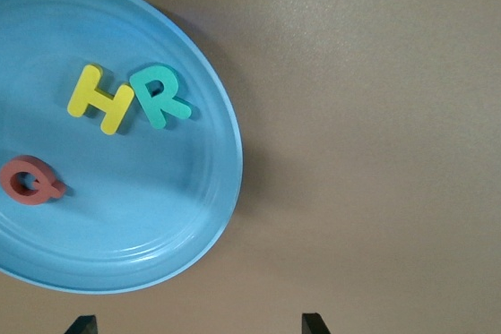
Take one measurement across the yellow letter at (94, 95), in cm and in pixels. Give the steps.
Actual size ≈ 2.9 cm
Opposite edges: (76, 86), (125, 112)
Size in the image = √((125 - 76)² + (112 - 86)²) = 55 px
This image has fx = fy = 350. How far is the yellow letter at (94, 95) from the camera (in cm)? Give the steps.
Depth = focal length · actual size / size in the image = 350 · 2.9 / 55 = 18.5 cm
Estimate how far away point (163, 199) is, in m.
0.232
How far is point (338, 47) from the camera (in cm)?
19.5
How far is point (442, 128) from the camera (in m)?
0.220
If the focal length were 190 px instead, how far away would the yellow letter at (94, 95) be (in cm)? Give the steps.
Depth = focal length · actual size / size in the image = 190 · 2.9 / 55 = 10.0 cm
